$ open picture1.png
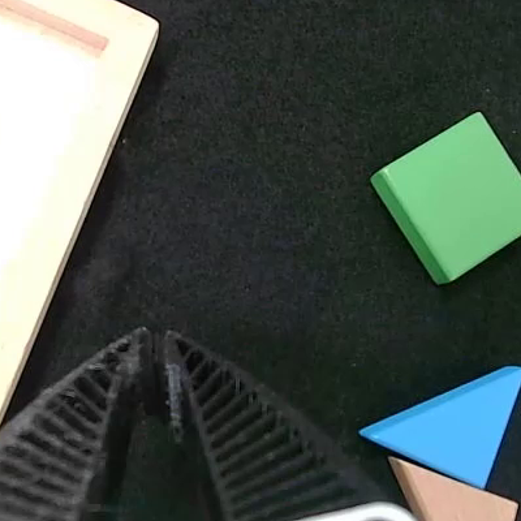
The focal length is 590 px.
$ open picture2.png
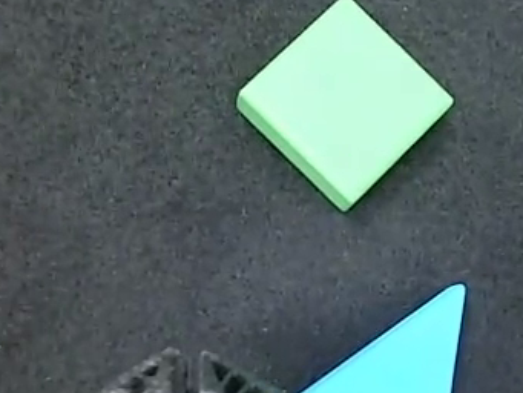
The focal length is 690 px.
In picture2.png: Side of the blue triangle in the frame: right.
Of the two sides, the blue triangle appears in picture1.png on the right.
